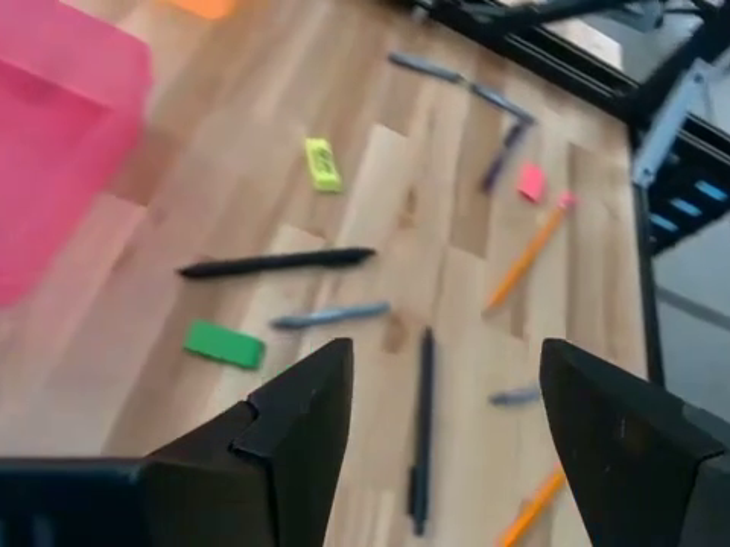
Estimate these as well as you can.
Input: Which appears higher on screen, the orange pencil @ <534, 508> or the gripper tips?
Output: In the photo, the gripper tips appear higher than the orange pencil @ <534, 508>.
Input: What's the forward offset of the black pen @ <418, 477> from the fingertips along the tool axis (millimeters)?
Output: The black pen @ <418, 477>: 170 millimeters.
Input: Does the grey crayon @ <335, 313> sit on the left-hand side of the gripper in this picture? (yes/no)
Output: Yes.
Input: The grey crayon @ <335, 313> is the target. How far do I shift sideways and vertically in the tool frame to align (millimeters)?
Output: Go 66 millimeters left and 92 millimeters down.
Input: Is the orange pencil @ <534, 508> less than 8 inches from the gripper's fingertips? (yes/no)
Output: No.
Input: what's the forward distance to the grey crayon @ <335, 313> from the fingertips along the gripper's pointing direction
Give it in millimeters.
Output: 232 millimeters along the approach axis.
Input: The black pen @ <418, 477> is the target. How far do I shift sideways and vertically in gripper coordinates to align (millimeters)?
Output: It's 5 millimeters left and 186 millimeters down in the gripper's frame.
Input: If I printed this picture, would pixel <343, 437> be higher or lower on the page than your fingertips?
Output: Pixel <343, 437> is lower in the picture.
